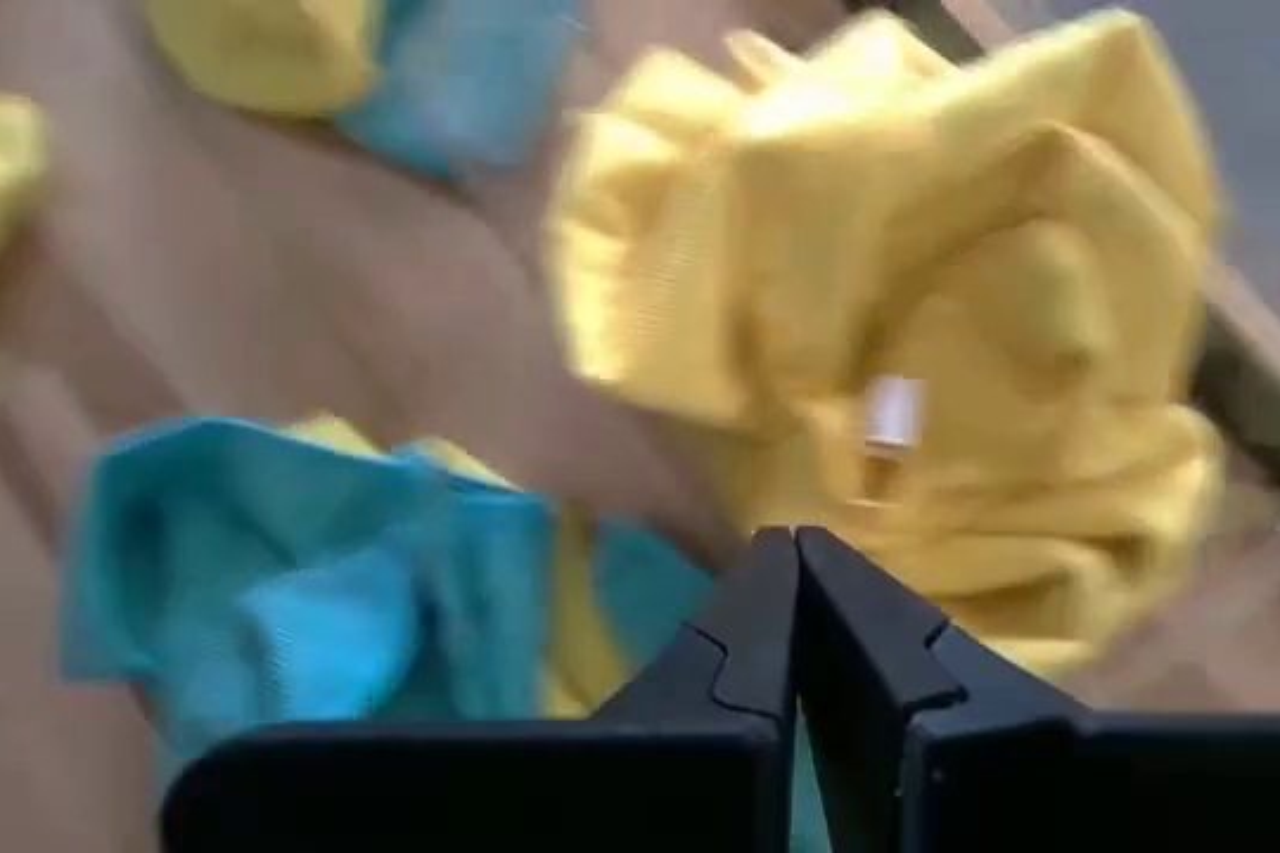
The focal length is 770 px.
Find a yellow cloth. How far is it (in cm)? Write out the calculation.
Position in the image: (864, 214)
Edge pixels: (567, 343), (1195, 343)
Size in pixels = 1195 - 567 = 628 px
Real size: about 16.9 cm
Distance from the camera = focal length * real size / size in pixels = 770 * 16.9 / 628 = 20.7 cm
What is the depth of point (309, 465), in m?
0.266
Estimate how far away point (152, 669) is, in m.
0.257
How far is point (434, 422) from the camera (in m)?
0.312
